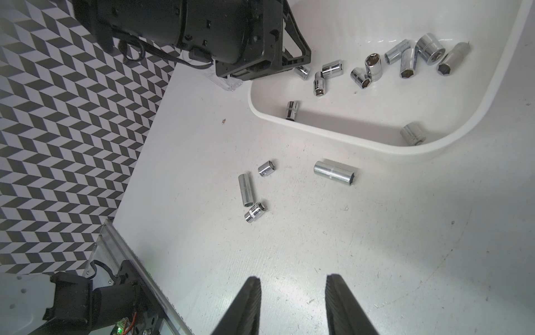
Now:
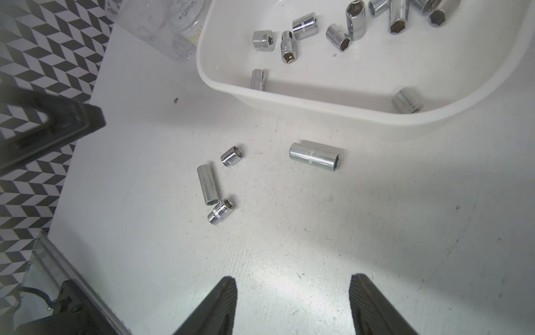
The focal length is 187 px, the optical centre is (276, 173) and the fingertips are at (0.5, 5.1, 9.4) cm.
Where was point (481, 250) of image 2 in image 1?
[471, 260]
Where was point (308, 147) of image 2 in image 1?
[329, 165]
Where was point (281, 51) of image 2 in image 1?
[313, 86]
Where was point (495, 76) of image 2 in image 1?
[471, 119]
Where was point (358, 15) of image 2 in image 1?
[375, 64]
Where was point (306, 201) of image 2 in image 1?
[325, 209]
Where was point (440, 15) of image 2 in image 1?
[445, 66]
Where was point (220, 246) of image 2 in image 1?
[252, 241]
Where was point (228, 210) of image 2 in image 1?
[261, 211]
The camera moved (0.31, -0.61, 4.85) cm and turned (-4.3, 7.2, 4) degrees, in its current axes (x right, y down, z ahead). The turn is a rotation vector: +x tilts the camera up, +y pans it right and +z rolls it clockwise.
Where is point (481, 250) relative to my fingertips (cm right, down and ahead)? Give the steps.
Match in image 1: (471, 260)
Lens distortion: small
With the camera's turn undone = (471, 260) rotated by (4.3, -7.2, -4) degrees = (427, 224)
Disparity in x = 427 − 481 = -54 px
Pixels from centre = 427 − 276 = 151 px
Depth = (focal length × move right − pixels from centre × move ahead) / disparity = (187 × 0.31 − 151 × 4.85) / (-54) = (57.97 − 732.35) / (-54) = -674.38 / (-54) = 12.5 cm
Right of the camera ≈ 13.8 cm
Down from the camera ≈ 4.8 cm
From the fingertips = (right, down, depth) − fingertips = (13.8, 4.8, 12.5) − (0.5, 5.1, 9.4) = (13.3, -0.3, 3.1) cm
Between the fingers? no
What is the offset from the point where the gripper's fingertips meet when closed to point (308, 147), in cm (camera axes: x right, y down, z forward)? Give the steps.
Match in image 1: (329, 165)
Lens distortion: small
With the camera's turn undone = (329, 165) rotated by (4.3, -7.2, -4) degrees = (303, 148)
Disparity in x = 303 − 308 = -5 px, too small to triangulate
Depth by eye ≈ 18.1 cm
Right of the camera ≈ 3.1 cm
Down from the camera ≈ -2.3 cm
From the fingertips = (right, down, depth) − fingertips = (3.1, -2.3, 18.1) − (0.5, 5.1, 9.4) = (2.6, -7.4, 8.7) cm
Between the fingers? no
